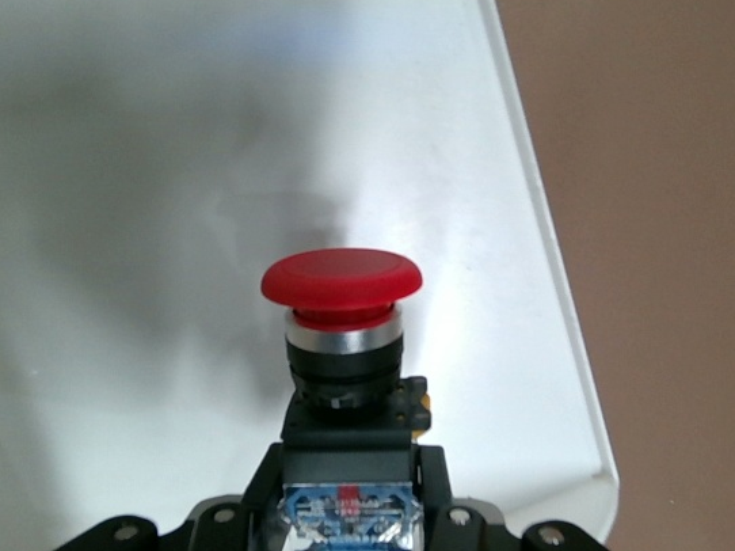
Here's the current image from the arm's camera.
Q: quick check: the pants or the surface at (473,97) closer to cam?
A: No pants in view.
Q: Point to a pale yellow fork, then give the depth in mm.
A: Not in this picture.
